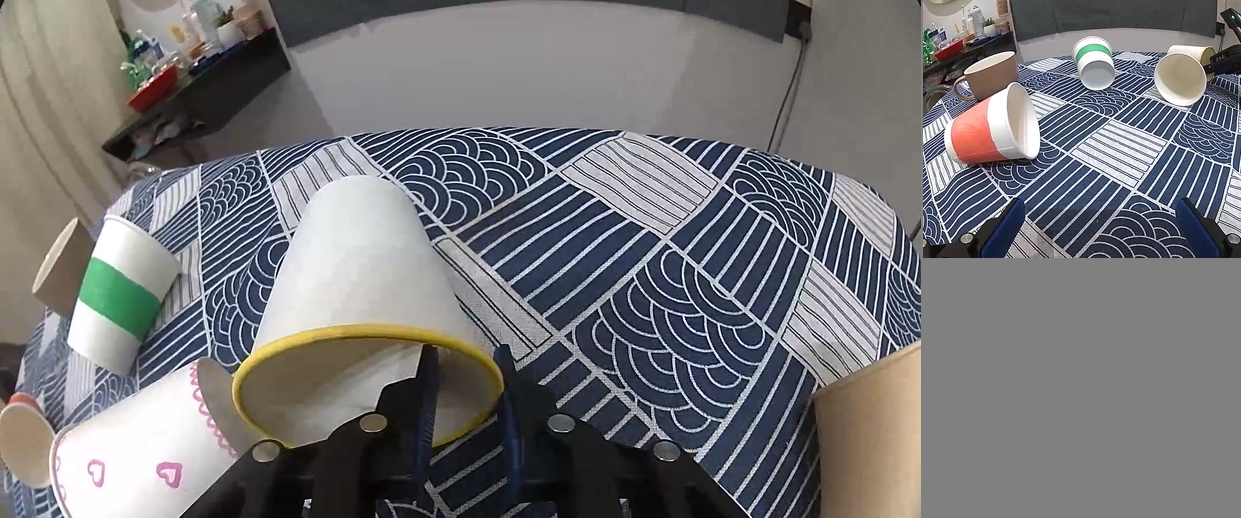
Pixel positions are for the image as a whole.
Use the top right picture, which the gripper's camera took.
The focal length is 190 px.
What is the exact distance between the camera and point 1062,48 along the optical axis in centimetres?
96.0

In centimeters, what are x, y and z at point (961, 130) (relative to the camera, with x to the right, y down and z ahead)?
(-11.5, -0.2, 15.2)

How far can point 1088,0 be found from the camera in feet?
2.595

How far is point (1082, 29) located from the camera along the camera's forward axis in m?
0.892

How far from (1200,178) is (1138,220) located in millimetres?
73

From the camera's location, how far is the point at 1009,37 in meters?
0.868

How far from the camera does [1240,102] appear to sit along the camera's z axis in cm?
24.2

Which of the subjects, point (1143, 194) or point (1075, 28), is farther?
point (1075, 28)

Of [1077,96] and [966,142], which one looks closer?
[966,142]

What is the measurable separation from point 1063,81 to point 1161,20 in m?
0.842

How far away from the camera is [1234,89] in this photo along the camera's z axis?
0.285m

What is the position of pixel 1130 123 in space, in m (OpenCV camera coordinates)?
(0.057, -0.007, 0.215)

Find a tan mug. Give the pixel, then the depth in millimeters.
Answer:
(990, 75), 270 millimeters

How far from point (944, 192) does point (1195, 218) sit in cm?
23.0

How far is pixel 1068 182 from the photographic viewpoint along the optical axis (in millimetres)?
156

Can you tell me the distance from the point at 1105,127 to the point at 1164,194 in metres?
0.104

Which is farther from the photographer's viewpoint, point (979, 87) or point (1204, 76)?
point (979, 87)

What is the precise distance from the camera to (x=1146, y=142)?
0.612ft
